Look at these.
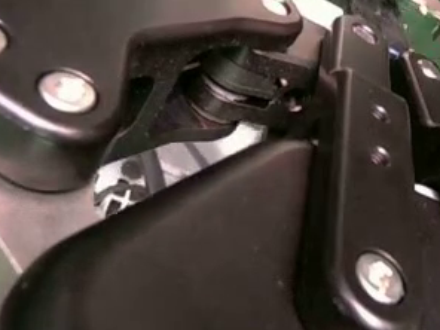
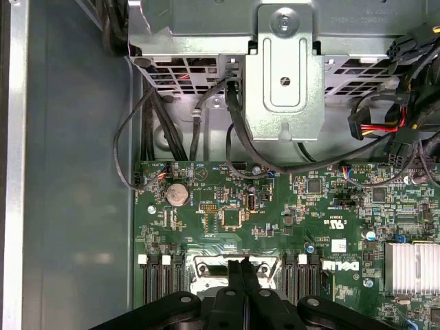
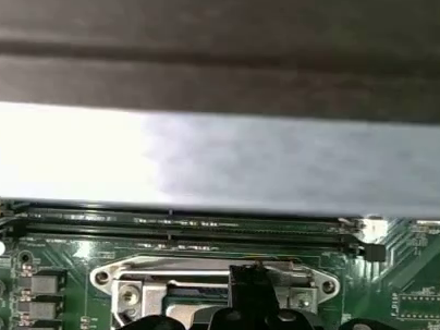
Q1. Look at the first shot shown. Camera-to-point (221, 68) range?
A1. Around 114 mm.

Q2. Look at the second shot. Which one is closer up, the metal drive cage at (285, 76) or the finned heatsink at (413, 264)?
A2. The metal drive cage is closer to the camera.

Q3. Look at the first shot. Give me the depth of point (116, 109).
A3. Somewhere near 78 mm.

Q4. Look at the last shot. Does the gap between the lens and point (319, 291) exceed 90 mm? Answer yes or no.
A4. yes

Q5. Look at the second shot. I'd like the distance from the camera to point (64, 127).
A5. The depth is 138 mm.

